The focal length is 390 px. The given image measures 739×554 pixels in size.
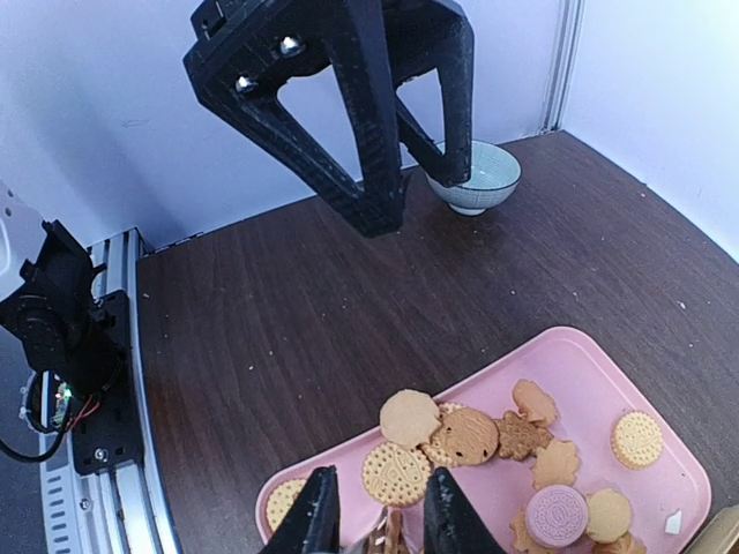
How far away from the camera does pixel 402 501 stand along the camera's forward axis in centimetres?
22.9

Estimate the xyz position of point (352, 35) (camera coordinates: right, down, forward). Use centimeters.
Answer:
(-0.6, -6.0, 8.5)

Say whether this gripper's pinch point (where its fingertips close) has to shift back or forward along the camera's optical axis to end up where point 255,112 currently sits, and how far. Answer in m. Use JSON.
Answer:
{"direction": "forward", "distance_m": 0.020}

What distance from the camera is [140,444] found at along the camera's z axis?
0.845ft

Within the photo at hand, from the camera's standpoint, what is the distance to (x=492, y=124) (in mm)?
611

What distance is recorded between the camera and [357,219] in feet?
0.41

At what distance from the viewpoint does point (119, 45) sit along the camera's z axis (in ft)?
1.00

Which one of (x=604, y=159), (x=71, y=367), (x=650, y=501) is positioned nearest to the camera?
(x=650, y=501)

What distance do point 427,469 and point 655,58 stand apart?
618 mm

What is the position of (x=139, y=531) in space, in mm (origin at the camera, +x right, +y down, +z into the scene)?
(-177, 193, 213)

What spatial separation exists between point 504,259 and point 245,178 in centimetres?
33.5

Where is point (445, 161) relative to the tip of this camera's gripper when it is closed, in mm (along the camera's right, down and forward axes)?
(31, -108, 85)

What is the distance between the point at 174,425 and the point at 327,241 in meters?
0.24

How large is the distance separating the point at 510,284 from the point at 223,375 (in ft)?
0.92

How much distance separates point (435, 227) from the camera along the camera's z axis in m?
0.43

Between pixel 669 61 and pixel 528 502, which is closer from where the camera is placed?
pixel 528 502

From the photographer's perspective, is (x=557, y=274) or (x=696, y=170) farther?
(x=696, y=170)

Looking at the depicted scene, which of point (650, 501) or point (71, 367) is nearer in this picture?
point (650, 501)

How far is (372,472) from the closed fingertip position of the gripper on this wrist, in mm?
172

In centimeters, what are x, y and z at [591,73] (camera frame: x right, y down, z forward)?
(36.9, -34.3, 53.7)

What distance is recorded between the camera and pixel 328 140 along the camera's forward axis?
1.627 ft

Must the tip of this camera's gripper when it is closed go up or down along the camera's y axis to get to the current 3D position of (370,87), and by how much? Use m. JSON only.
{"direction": "up", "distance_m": 0.103}

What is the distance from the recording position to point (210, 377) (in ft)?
1.01

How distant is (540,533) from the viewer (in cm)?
19.6

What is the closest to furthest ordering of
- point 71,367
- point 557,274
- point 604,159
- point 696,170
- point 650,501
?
point 650,501 → point 71,367 → point 557,274 → point 696,170 → point 604,159

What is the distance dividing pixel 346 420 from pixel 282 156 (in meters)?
0.22
